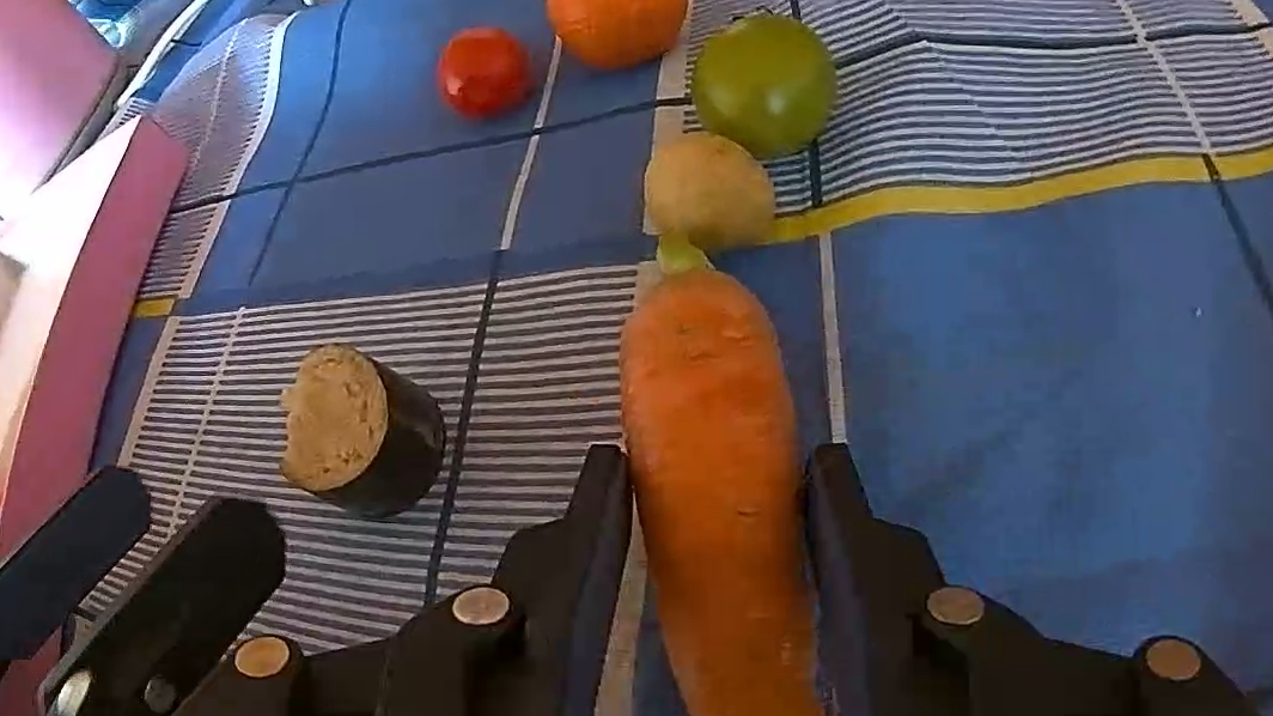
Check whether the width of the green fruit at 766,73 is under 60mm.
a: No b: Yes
b
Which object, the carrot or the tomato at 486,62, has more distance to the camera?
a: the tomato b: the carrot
a
